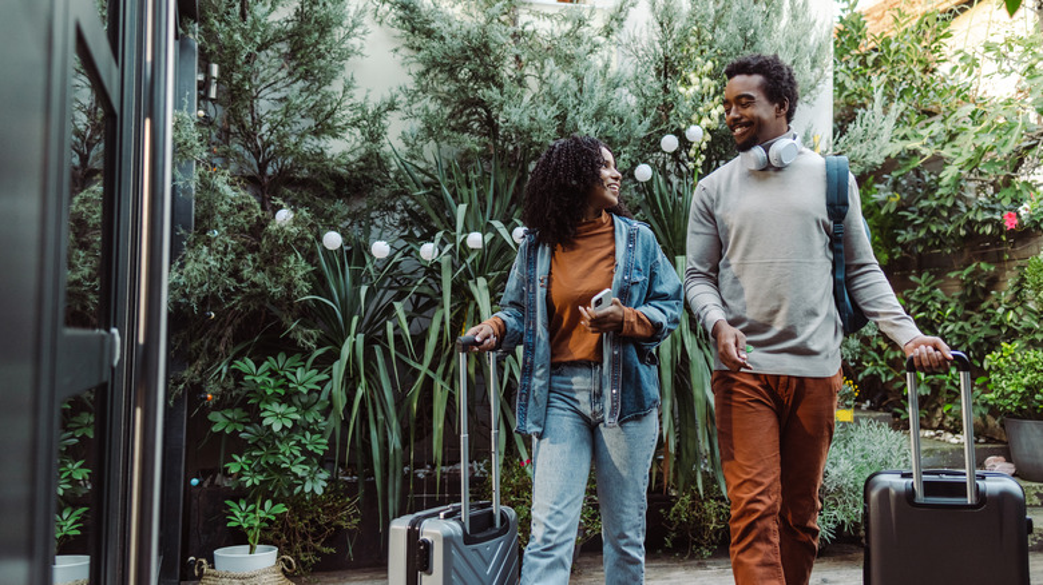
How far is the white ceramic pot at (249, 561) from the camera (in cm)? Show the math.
Opposite edges: (213, 559), (277, 558)
Physical size ~ 24.5 cm
Apparent size = sqrt((277 - 213)**2 + (559 - 558)**2) = 64 px
Focal length ~ 820 px
Distance = focal length * physical size / apparent size = 820 * 24.5 / 64 = 313.9 cm
